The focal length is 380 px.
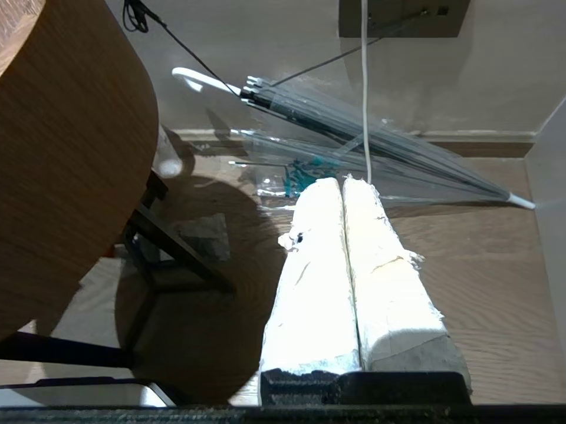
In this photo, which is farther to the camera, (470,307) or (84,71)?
(470,307)

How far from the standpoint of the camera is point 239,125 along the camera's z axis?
80.0 centimetres

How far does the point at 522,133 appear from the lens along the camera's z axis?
71.8 cm

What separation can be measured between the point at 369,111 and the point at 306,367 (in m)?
0.696

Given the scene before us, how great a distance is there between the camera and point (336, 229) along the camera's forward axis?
0.096 meters

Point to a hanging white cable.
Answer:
(365, 88)

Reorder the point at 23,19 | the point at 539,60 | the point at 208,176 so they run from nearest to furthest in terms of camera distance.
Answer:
the point at 23,19
the point at 539,60
the point at 208,176

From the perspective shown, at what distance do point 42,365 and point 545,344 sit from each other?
897mm

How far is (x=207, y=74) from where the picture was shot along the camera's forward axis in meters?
0.650

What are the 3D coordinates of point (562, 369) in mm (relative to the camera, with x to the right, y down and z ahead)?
(497, 281, 635)

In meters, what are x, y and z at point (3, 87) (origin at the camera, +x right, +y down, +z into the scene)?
(-0.148, -0.066, 0.210)

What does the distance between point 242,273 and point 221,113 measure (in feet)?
1.060

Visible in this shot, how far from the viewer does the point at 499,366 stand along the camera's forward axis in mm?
651

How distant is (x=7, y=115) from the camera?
0.214m

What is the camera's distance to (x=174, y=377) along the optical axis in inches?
28.40

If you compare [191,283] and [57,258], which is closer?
[57,258]

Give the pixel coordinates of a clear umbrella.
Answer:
(400, 152)

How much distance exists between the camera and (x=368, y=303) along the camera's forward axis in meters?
0.081

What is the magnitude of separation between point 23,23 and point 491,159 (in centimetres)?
81.0
